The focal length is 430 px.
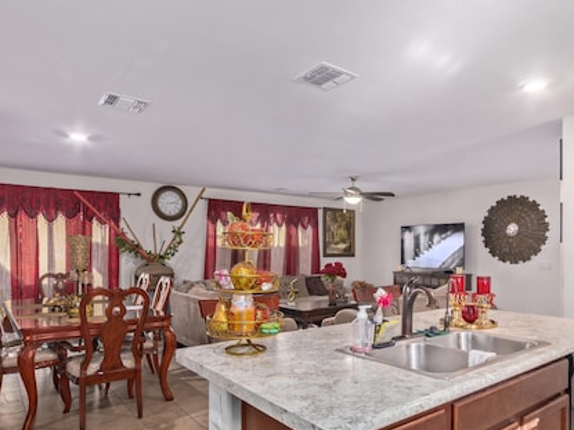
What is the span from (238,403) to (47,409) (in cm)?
279

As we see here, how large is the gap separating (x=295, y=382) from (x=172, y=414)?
7.80ft

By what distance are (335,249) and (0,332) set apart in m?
6.14

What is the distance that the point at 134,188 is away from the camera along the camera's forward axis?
22.2 ft

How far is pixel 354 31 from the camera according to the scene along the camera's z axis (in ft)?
6.89

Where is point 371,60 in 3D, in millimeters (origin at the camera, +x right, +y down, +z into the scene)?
(472, -844, 2397)

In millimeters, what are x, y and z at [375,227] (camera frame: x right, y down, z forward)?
(1896, 275, 8985)

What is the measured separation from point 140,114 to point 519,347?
3.07 m

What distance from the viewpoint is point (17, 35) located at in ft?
7.54

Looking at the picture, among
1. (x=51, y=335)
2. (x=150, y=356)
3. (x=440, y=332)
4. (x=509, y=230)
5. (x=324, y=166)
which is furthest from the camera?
(x=509, y=230)

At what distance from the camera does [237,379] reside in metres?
1.43

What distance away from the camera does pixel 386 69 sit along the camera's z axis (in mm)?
2515

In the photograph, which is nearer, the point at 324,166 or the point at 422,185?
the point at 324,166

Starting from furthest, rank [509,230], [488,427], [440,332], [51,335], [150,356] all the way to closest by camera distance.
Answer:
[509,230] → [150,356] → [51,335] → [440,332] → [488,427]

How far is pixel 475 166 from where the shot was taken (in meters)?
5.28

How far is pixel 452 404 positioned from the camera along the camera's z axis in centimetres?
134

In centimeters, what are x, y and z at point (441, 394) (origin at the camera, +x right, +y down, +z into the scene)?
(48, 56, 126)

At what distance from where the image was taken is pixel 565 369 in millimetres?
1778

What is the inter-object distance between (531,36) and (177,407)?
3497mm

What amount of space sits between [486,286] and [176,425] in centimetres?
239

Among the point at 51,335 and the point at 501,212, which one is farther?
the point at 501,212

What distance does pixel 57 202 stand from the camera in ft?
20.0

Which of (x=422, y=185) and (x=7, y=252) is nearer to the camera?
(x=7, y=252)
